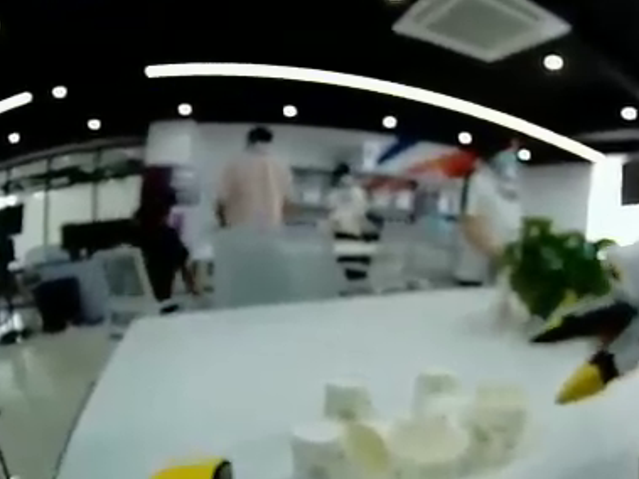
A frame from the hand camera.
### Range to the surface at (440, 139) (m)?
5.93

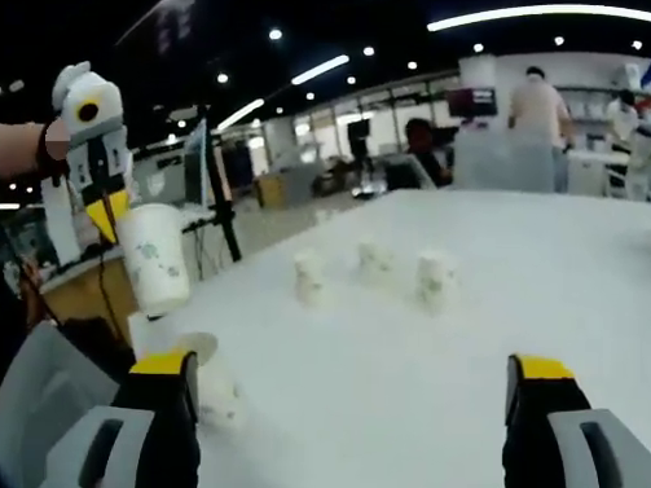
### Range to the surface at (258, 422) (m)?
0.24

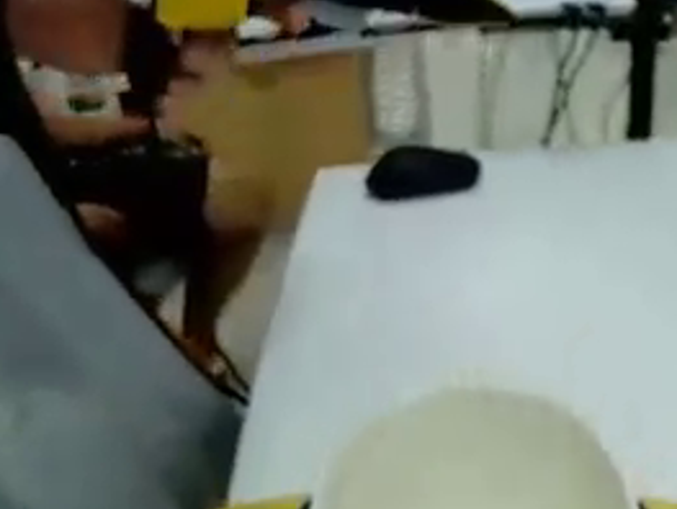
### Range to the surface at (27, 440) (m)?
0.19

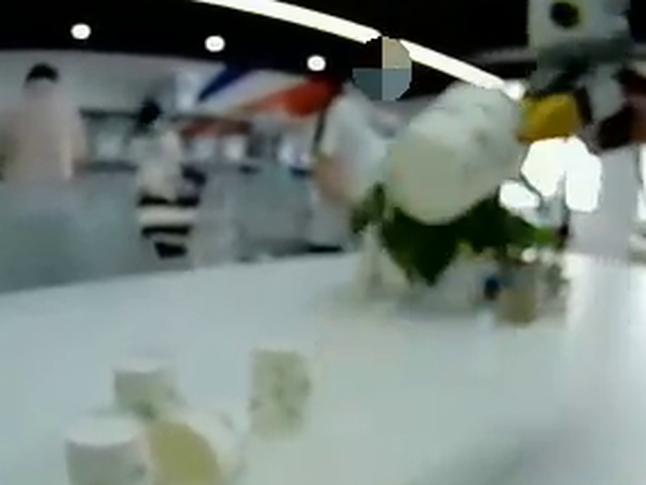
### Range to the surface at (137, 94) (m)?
4.98

